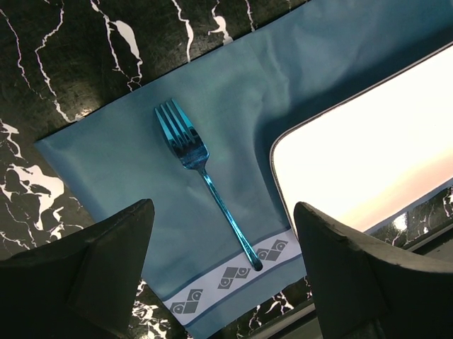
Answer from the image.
Question: Check which is nearer my gripper tips — the fork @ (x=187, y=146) or the cloth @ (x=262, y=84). Tell me briefly.
Answer: Nearer: the fork

